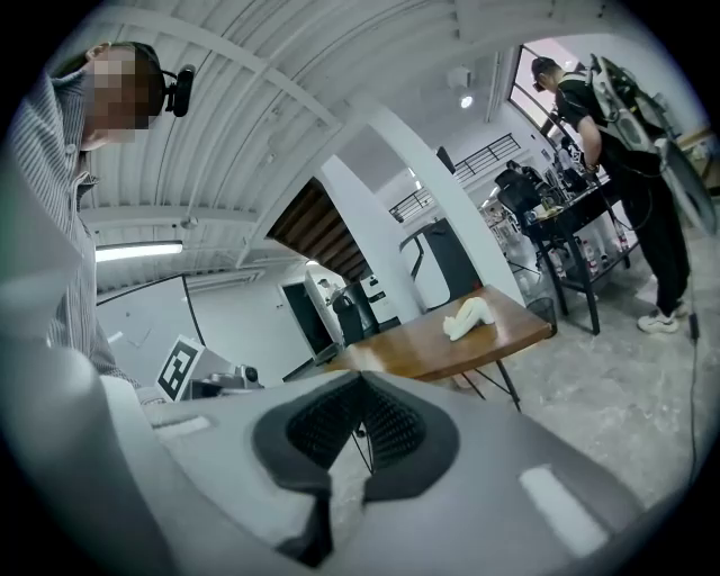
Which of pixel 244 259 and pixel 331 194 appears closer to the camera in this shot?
pixel 331 194

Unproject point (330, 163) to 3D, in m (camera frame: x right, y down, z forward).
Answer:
(-0.469, -1.847, 2.213)

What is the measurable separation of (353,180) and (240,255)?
2.392 meters

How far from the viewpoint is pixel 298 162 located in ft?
5.436

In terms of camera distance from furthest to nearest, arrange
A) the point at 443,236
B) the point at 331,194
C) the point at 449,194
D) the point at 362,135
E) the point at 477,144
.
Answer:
the point at 477,144 → the point at 362,135 → the point at 331,194 → the point at 443,236 → the point at 449,194

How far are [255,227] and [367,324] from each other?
233.1cm

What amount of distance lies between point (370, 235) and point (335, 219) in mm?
1042

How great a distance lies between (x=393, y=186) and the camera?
6.276 m

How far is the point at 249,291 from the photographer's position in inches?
132.44

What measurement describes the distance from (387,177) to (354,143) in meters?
2.007

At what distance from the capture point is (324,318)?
4.205 m

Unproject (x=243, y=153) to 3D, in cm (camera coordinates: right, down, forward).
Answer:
(-124.0, -139.9, 129.9)

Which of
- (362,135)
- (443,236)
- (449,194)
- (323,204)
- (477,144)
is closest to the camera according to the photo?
(449,194)

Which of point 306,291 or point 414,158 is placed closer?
point 414,158

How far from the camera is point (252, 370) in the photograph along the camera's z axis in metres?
0.165

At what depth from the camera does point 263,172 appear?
167.8 cm

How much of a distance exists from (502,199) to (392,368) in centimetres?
231.5

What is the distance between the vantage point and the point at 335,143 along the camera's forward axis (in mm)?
1541

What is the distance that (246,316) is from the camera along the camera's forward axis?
10.283 ft

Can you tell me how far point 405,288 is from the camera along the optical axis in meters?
2.066

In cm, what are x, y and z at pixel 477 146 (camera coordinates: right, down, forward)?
(445.6, -535.7, 464.2)

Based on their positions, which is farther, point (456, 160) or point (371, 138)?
point (456, 160)

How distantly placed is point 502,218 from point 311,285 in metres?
6.176
